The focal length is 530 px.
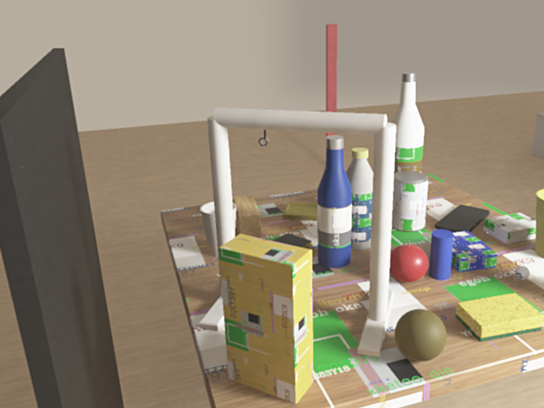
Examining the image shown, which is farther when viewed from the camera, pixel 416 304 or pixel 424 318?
pixel 416 304

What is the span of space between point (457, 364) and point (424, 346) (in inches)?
2.52

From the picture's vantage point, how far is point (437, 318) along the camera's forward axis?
0.675 m

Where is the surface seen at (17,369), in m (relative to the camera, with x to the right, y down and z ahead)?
(-0.820, 0.534, 1.758)

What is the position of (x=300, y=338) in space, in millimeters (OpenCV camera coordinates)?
(33, 155, 609)

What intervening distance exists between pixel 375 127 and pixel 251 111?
17.0 centimetres

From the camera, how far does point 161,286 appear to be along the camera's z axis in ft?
7.269

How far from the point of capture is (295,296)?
579 mm

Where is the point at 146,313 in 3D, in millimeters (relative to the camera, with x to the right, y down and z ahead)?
(-474, 413, 2035)

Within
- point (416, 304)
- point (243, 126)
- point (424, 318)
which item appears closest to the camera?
point (424, 318)

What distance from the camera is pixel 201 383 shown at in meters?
1.648

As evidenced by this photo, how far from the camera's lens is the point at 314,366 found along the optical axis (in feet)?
2.266

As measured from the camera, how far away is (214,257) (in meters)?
0.998

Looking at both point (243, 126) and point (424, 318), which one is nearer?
point (424, 318)

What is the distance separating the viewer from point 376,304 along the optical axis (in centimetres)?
74.8

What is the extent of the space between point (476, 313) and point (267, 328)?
324 millimetres

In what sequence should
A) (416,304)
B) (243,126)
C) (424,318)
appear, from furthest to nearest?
(416,304)
(243,126)
(424,318)

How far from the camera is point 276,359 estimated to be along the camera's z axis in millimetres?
620

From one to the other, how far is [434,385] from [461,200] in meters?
0.651

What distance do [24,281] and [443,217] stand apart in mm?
875

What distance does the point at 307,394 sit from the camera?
0.643 metres

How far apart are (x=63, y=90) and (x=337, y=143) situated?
49.0 centimetres
